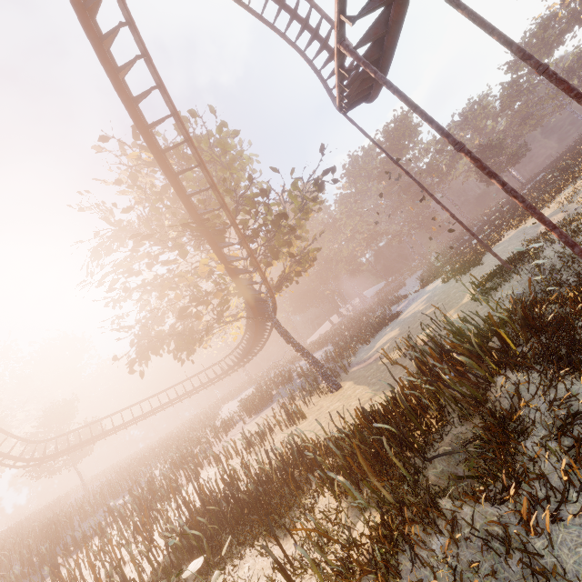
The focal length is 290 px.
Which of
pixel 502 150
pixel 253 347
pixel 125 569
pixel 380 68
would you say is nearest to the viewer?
pixel 380 68

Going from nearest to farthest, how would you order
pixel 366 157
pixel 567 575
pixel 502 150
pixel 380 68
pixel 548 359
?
1. pixel 567 575
2. pixel 548 359
3. pixel 380 68
4. pixel 502 150
5. pixel 366 157

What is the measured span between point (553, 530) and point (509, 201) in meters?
47.8

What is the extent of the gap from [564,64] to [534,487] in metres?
77.8

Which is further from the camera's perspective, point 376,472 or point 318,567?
point 376,472

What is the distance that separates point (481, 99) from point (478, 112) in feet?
9.75

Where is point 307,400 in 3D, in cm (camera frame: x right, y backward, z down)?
(110, -1902, 716)

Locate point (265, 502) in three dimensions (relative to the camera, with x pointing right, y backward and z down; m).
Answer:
(-0.78, -9.05, 6.58)

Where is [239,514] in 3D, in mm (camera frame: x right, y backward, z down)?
(-1614, -9141, 7013)

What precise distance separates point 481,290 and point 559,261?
305 cm

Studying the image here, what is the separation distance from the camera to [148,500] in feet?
51.1

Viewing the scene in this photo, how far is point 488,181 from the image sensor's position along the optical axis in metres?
42.8

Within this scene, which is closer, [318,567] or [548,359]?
[318,567]

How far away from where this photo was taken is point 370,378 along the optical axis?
15.8m

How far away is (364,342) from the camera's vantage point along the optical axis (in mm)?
28812

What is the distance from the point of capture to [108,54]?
1080 cm

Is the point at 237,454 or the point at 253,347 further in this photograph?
the point at 253,347

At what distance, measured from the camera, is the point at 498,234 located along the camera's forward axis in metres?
23.5

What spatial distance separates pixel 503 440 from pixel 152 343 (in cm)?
1619

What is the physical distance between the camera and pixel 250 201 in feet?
45.5

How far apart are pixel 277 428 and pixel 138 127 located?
52.5 ft

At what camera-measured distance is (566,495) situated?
12.3ft

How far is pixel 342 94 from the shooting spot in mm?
10086
